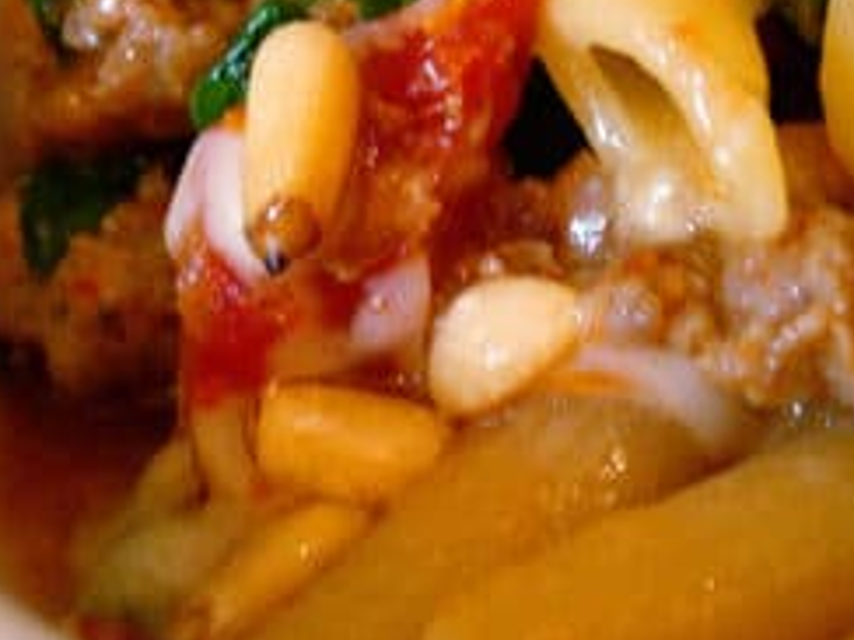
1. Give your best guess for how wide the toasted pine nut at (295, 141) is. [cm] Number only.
0.6
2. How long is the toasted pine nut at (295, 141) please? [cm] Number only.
1.3
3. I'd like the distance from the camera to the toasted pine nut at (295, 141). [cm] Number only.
14.5
